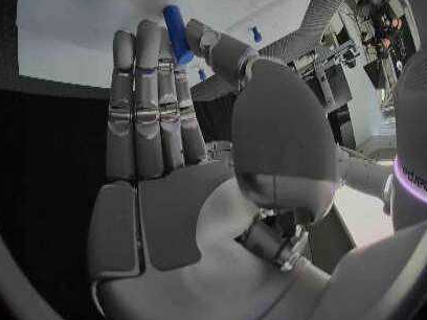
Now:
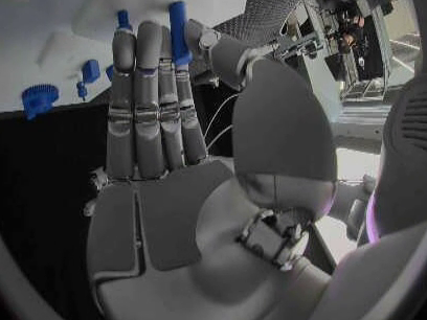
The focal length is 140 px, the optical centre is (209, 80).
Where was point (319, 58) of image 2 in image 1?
[358, 66]
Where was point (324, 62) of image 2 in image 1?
[364, 70]
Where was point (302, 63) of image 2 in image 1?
[341, 72]
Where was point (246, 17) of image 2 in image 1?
[298, 31]
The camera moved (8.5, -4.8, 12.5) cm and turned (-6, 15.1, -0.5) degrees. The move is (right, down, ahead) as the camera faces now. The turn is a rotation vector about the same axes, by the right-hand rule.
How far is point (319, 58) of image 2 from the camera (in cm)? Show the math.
In image 1: (358, 66)
Lens distortion: too large to triangulate
Depth ≈ 237.2 cm
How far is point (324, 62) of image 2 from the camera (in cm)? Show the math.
In image 1: (364, 70)
Lens distortion: too large to triangulate
Depth ≈ 235.3 cm
